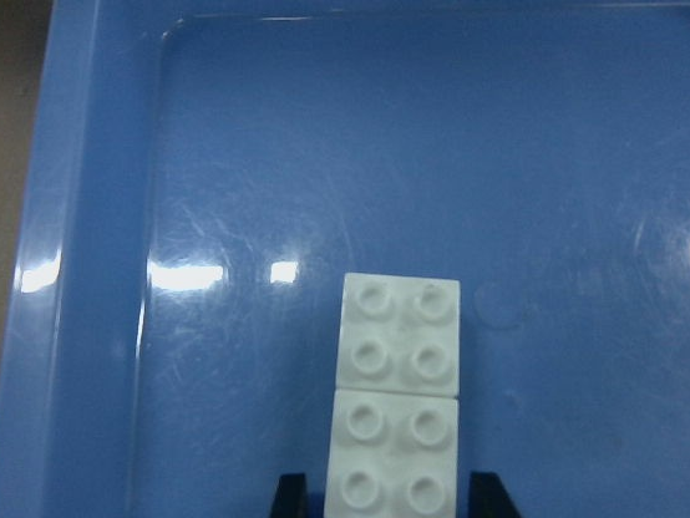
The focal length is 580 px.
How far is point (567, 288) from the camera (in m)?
0.18
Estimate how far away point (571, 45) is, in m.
0.21
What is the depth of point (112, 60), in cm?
18.2
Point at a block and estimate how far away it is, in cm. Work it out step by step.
Pixel: (394, 448)
Opposite edges: (330, 454), (456, 465)
Apparent size = √((456 - 330)² + (465 - 454)²) = 126 px
Real size ≈ 3.2 cm
Distance from the camera = focal length × real size / apparent size = 580 × 3.2 / 126 = 14.7 cm
